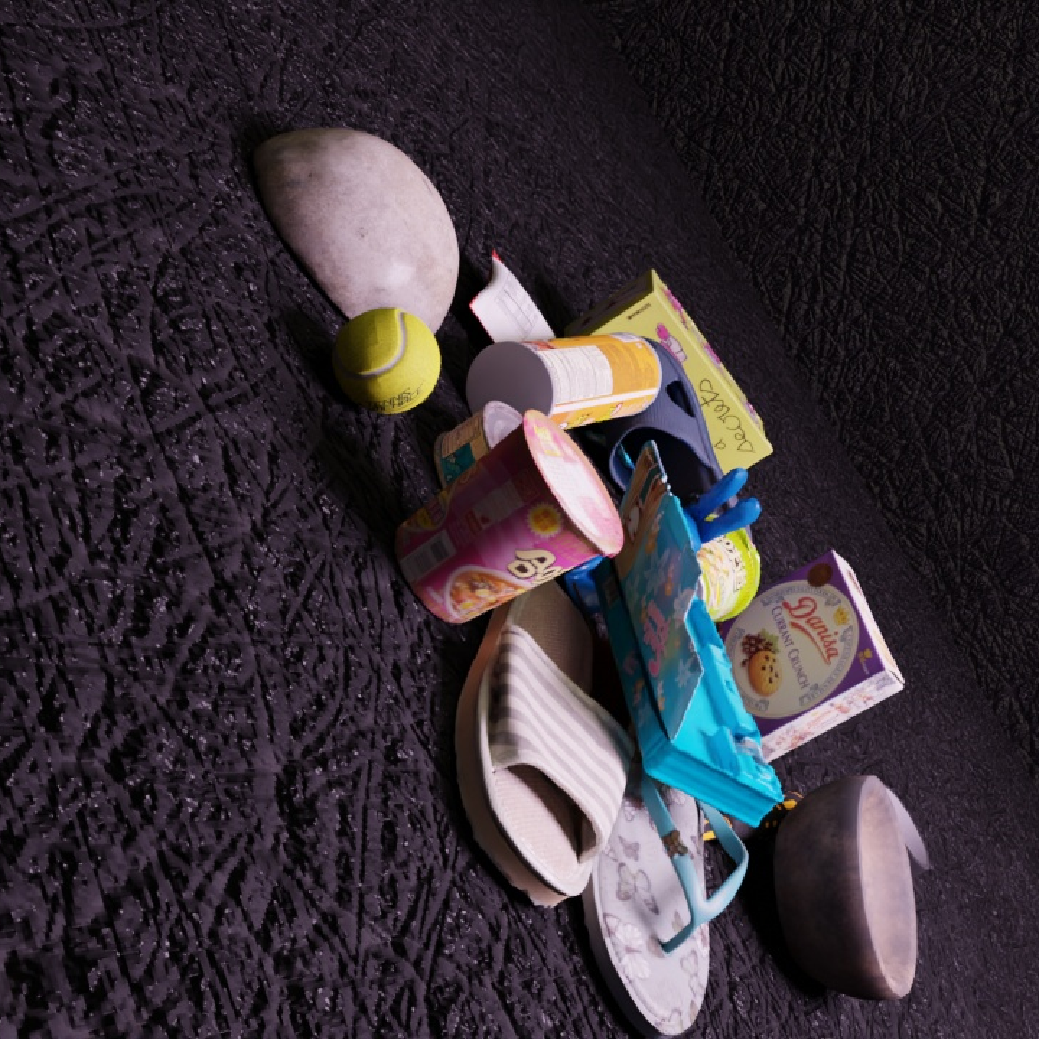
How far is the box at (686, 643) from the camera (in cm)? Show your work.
Opposite edges: (657, 454), (686, 794)
True size across the view ≈ 22.0 cm
Size in pixels = sqrt((686 - 657)^2 + (794 - 454)^2) = 341 px
Focal length ≈ 1320 px
Depth = focal length * true size / size in pixels = 1320 * 22.0 / 341 = 85.2 cm
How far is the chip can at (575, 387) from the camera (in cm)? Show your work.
Opposite edges: (465, 389), (661, 376)
True size across the view ≈ 16.1 cm
Size in pixels = sqrt((661 - 465)^2 + (389 - 376)^2) = 196 px
Depth = focal length * true size / size in pixels = 1320 * 16.1 / 196 = 108.4 cm
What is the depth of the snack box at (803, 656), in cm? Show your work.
Opposite edges: (739, 692), (874, 617)
True size across the view ≈ 13.7 cm
Size in pixels = sqrt((874 - 739)^2 + (692 - 617)^2) = 154 px
Depth = focal length * true size / size in pixels = 1320 * 13.7 / 154 = 117.4 cm
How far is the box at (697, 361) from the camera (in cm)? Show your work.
Opposite edges: (609, 297), (746, 468)
True size across the view ≈ 22.8 cm
Size in pixels = sqrt((746 - 609)^2 + (468 - 297)^2) = 219 px
Depth = focal length * true size / size in pixels = 1320 * 22.8 / 219 = 137.4 cm
